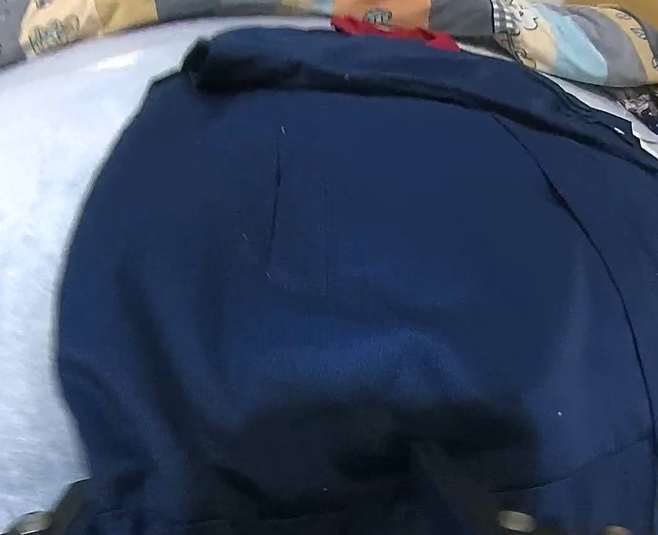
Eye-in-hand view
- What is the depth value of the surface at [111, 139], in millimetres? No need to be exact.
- Close to 231 millimetres.
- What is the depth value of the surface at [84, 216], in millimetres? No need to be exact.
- Close to 146 millimetres.
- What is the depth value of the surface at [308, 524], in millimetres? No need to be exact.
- Close to 88 millimetres.
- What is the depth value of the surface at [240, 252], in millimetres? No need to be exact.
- Close to 142 millimetres.
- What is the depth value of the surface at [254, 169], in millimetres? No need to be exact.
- Close to 179 millimetres.
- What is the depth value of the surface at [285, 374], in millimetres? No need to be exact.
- Close to 110 millimetres.
